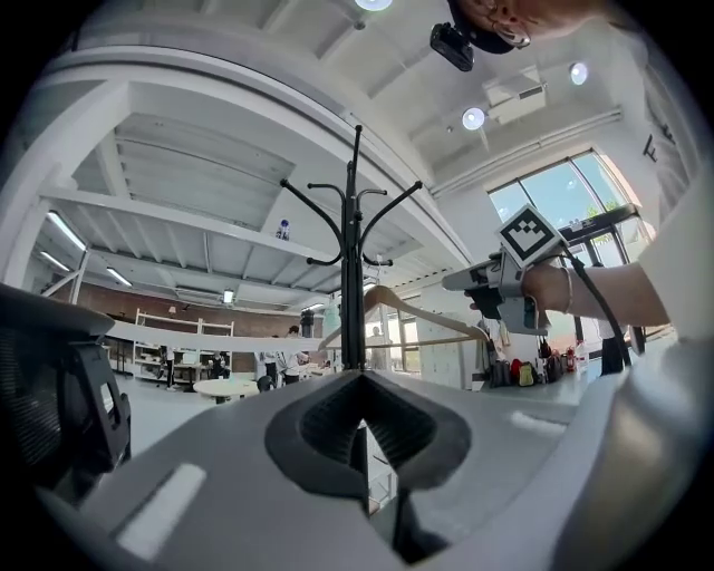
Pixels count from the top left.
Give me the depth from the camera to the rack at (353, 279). roughly 1.2 ft
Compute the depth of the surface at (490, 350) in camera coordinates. roughly 8.7 ft
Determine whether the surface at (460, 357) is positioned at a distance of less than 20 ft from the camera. yes
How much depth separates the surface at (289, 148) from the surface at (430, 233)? roughly 3.4 ft
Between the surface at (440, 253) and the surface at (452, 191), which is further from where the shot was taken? the surface at (452, 191)
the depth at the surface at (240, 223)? roughly 6.0 ft
